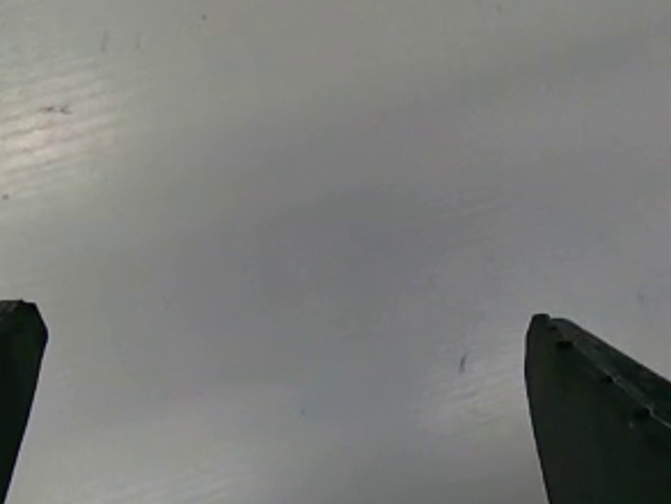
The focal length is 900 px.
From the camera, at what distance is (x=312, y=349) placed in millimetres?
336

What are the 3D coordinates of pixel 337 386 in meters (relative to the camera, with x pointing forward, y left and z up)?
(0.339, -0.001, -0.050)

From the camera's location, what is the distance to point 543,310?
355mm

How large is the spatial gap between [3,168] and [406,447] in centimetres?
18.0

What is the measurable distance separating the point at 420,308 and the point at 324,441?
0.202ft

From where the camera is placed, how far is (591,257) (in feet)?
1.172

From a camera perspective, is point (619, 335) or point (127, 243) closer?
point (127, 243)

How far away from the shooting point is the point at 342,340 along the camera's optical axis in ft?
1.108

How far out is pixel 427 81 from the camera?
335 mm

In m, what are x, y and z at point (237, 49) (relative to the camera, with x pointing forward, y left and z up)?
(0.318, 0.035, 0.072)

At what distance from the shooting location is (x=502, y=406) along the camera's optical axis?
355 mm

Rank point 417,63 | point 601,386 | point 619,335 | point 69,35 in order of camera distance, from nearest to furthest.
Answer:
1. point 601,386
2. point 69,35
3. point 417,63
4. point 619,335

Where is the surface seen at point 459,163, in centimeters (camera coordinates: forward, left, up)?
(34.1, -4.7, 3.3)

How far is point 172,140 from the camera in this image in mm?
317

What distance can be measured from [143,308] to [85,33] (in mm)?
98

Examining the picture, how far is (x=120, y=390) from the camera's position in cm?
32.1

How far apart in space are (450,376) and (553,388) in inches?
8.56

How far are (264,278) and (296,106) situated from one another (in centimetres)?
6.3

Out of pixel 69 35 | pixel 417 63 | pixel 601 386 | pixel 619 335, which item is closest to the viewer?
pixel 601 386

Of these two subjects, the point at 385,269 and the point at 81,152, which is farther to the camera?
the point at 385,269

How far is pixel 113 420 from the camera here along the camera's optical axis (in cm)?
32.2

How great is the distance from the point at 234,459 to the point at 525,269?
132 millimetres

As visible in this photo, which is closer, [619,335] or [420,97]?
[420,97]
